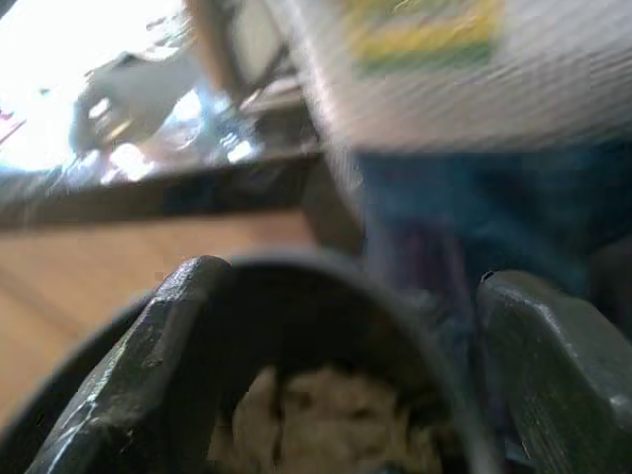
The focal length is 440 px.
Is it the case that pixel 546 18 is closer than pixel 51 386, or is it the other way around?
pixel 546 18

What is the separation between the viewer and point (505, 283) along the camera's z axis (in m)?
0.09

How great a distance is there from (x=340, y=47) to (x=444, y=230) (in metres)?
0.18

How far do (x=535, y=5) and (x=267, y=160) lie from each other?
34.4 cm

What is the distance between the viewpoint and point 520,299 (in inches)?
3.12

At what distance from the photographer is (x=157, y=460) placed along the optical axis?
2.41 inches

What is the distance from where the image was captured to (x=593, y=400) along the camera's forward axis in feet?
0.20

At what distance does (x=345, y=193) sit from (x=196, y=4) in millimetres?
238

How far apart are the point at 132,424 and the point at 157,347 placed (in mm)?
11

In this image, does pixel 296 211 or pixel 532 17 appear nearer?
pixel 532 17

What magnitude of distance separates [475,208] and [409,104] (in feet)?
0.35

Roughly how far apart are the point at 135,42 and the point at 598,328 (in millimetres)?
1256

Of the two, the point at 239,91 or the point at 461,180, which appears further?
the point at 239,91

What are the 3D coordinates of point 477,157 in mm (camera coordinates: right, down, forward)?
(107, -53, 285)

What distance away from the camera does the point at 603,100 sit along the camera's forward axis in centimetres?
22.8

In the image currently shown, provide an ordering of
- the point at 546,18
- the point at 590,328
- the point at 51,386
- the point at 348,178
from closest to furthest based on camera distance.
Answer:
the point at 590,328, the point at 546,18, the point at 51,386, the point at 348,178

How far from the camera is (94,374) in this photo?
63 millimetres

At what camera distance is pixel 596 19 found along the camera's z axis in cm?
19.8

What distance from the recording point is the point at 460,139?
277 mm

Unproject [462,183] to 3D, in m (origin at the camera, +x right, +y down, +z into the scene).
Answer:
(0.106, -0.039, 0.311)

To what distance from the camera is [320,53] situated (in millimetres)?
272

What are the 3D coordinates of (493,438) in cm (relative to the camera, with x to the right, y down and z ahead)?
(6.8, 7.7, 16.3)

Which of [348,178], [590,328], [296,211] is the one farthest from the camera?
[296,211]
